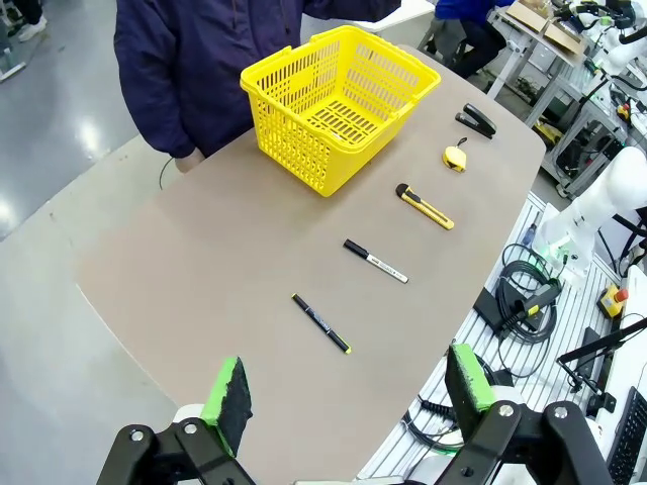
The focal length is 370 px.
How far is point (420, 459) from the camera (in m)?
0.633
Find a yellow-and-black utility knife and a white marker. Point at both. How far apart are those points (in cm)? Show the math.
Yellow-and-black utility knife: at (424, 206), depth ~ 74.5 cm
White marker: at (375, 261), depth ~ 66.9 cm
Difference across the image ~ 16.0 cm
Depth difference = 74.5 - 66.9 = 7.6 cm
Straight-line distance = sqrt(difference across the image**2 + depth difference**2) = sqrt(16.0**2 + 7.6**2) = 17.7 cm
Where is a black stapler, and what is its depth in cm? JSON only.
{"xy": [476, 119], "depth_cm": 90.2}
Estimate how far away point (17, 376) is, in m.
1.124
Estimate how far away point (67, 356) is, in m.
1.237
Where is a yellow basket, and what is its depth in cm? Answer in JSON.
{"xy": [339, 103], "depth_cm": 85.8}
